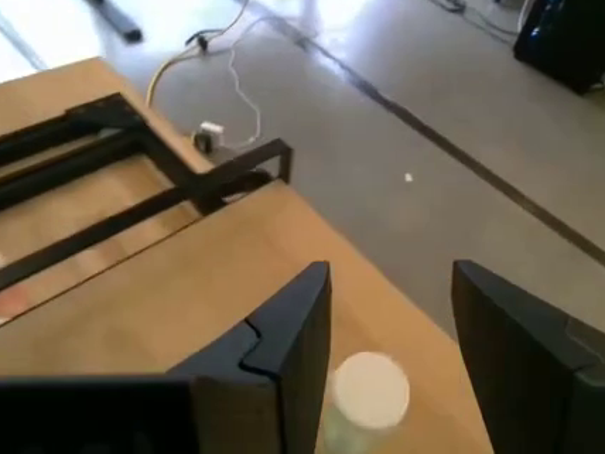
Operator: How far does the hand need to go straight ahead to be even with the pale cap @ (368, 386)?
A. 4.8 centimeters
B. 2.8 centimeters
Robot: B.
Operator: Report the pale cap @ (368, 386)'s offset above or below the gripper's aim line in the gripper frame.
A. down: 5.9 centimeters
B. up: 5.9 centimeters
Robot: A.
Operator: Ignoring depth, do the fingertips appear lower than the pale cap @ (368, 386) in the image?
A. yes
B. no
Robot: B.
